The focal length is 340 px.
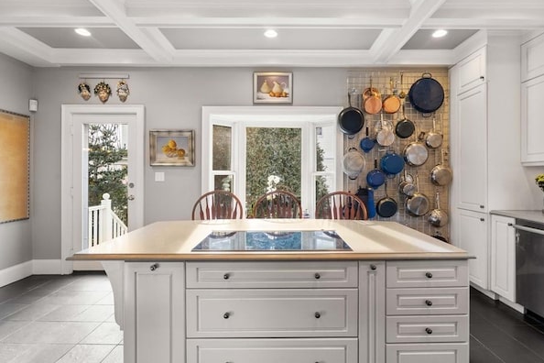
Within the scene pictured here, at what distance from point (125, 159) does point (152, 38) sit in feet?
5.05

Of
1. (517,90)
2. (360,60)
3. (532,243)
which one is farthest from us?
(360,60)

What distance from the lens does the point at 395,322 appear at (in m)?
1.59

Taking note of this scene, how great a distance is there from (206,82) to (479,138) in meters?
3.07

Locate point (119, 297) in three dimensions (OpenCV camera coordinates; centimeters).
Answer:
(-73, 56, 166)

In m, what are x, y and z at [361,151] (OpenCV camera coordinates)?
(1.07, -0.36, 4.05)

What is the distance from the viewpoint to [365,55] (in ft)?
12.6

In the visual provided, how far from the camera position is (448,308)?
1593 mm

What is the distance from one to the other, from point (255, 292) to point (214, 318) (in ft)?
0.74

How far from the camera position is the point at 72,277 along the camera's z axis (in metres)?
4.04

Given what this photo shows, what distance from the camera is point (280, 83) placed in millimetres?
4047

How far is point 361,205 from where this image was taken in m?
2.80

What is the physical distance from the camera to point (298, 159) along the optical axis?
4.76 m

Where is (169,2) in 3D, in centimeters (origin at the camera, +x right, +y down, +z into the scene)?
(-82, -144, 274)

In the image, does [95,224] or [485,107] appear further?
[95,224]

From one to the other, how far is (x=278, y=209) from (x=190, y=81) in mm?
2114

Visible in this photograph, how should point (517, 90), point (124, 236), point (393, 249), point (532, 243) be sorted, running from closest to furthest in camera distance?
point (393, 249)
point (124, 236)
point (532, 243)
point (517, 90)

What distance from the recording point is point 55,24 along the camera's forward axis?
114 inches

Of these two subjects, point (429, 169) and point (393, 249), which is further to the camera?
point (429, 169)

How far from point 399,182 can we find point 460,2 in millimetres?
1974

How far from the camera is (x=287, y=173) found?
4.77 meters

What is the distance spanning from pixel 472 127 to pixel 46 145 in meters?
4.87

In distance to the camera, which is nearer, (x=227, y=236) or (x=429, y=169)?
(x=227, y=236)
